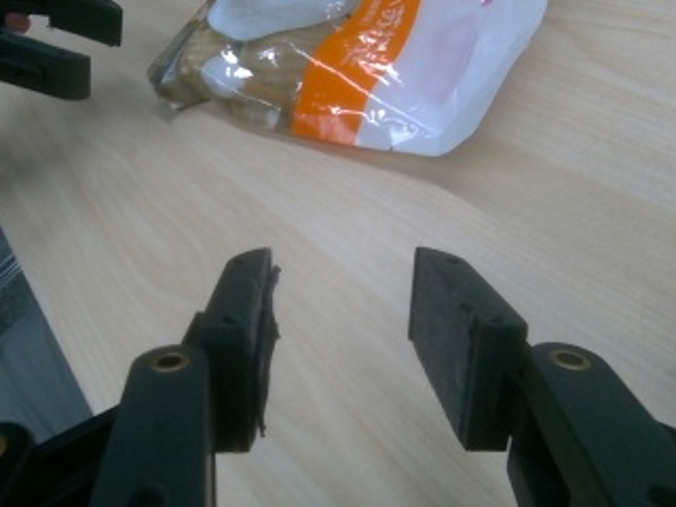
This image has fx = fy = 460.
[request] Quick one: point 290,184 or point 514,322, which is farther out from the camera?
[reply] Point 290,184
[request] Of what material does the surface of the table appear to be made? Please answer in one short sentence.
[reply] The table surface appears to be made of light-coloured wood or a wood-effect laminate.
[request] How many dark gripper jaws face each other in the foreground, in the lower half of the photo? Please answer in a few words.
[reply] Two gripper jaws.
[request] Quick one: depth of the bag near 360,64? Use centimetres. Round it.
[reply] 21 centimeters
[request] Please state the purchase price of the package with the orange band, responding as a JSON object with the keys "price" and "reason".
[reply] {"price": null, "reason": "The purchase price cannot be determined from the photo."}
